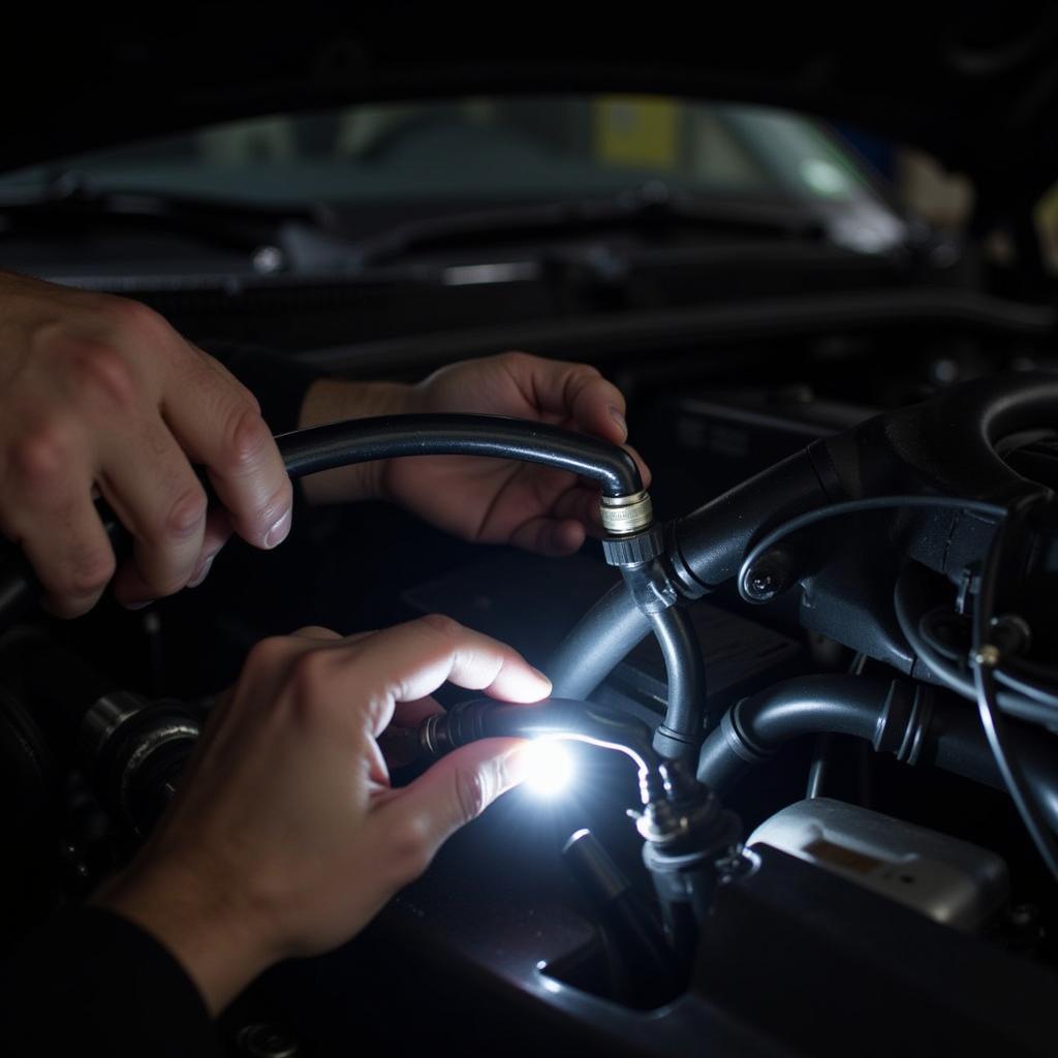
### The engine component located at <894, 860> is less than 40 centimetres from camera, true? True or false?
False

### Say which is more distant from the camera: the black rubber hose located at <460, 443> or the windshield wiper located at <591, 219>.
The windshield wiper

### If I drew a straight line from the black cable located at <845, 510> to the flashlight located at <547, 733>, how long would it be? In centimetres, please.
17.4 centimetres

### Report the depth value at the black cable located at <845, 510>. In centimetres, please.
83.4 centimetres

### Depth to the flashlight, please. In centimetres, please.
84.3 centimetres

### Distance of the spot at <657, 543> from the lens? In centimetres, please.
87.7 centimetres

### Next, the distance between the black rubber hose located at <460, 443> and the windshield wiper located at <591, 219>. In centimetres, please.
93.1 centimetres

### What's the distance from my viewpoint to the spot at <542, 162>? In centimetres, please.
189.0 centimetres

